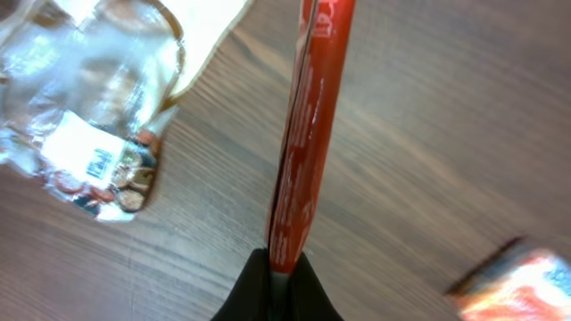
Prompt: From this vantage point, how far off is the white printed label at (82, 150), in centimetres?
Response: Around 20.2 centimetres

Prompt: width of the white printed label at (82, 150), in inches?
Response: Around 1.9 inches

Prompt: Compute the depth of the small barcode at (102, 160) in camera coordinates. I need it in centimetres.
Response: Around 20.3 centimetres

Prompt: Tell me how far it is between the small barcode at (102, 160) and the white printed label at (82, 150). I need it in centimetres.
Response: Around 1.5 centimetres

